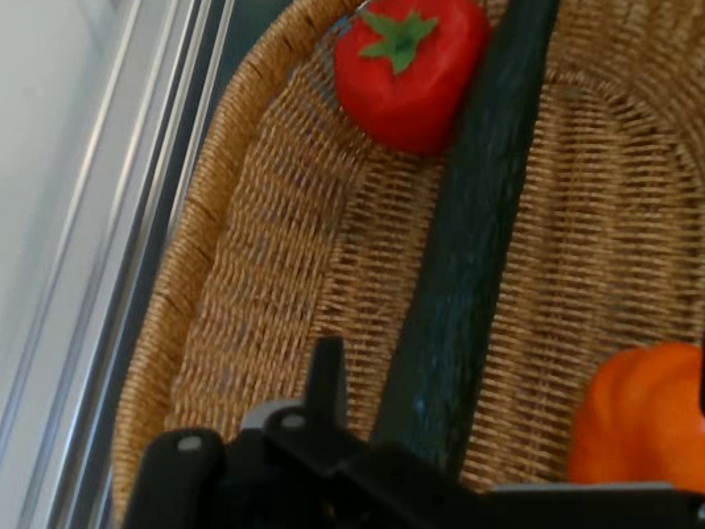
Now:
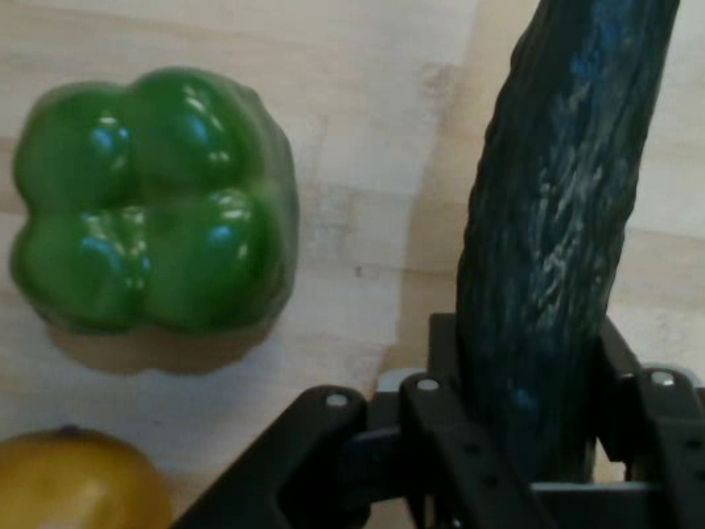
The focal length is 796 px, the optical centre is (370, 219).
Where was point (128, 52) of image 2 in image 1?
out of view
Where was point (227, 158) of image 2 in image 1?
out of view
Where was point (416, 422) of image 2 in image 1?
on the gripper
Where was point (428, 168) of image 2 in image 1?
out of view
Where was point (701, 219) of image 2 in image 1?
out of view
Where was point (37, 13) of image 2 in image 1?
out of view
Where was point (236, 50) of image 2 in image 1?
out of view
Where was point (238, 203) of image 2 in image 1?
out of view
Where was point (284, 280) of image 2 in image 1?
out of view
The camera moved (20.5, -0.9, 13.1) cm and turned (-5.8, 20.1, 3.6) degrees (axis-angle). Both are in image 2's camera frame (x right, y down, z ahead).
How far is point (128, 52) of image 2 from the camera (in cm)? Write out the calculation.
Match in image 1: out of view, so can't triangulate
Depth by eye ≈ 26.6 cm
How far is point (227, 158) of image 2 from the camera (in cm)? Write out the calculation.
Match in image 1: out of view, so can't triangulate
Depth by eye ≈ 17.5 cm
